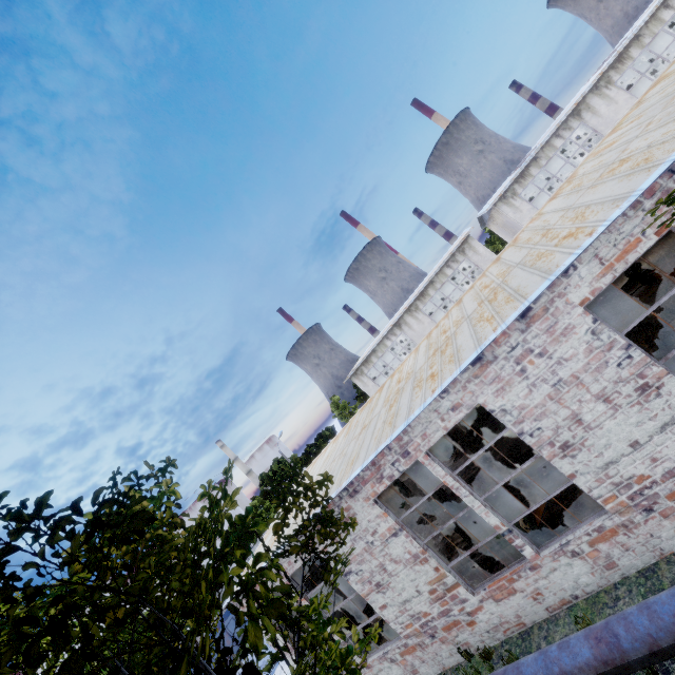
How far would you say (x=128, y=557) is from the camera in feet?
16.9

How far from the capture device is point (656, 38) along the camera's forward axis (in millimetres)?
31891

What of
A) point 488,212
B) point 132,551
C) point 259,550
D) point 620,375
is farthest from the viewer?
point 488,212

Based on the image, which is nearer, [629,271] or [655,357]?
[655,357]

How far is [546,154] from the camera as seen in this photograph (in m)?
23.7

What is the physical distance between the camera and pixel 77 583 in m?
2.44

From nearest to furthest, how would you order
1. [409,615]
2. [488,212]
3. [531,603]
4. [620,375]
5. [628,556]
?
1. [620,375]
2. [628,556]
3. [531,603]
4. [409,615]
5. [488,212]

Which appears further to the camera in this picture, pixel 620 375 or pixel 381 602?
pixel 381 602

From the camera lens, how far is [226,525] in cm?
7088

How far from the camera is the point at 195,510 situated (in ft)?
231

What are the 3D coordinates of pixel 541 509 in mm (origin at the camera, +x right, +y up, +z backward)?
(5074, -4287, -8391)

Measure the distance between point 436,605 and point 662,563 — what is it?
4.84 m

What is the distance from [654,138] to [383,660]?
13.9m

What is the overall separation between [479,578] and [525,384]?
7010mm

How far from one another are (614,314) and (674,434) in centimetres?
1122

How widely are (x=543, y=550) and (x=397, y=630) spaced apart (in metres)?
4.62

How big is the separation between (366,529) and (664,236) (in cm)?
1729

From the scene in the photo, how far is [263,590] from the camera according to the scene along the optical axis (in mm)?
2887

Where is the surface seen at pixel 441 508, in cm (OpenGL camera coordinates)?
(341, -563, -1109)

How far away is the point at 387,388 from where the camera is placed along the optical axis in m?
12.5

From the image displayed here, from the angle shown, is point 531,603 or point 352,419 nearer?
point 531,603

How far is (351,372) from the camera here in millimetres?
32156

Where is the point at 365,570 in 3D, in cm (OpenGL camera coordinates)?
(74, -617, -895)
